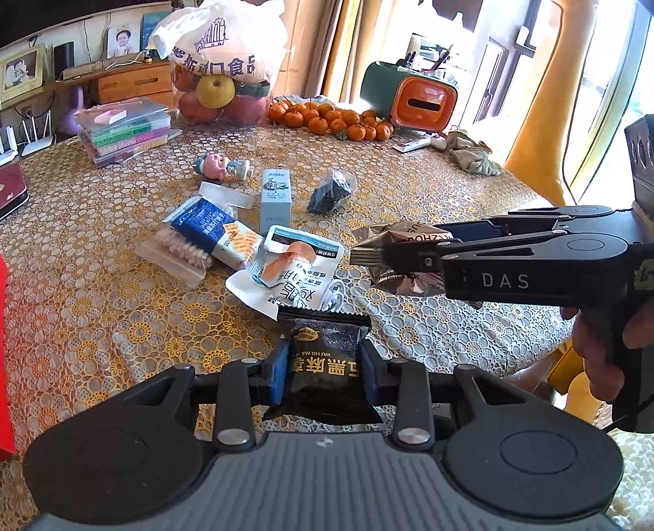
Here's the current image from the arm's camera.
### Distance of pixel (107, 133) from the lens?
about 333mm

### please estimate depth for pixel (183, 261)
about 246mm

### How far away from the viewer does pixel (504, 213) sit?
about 468mm

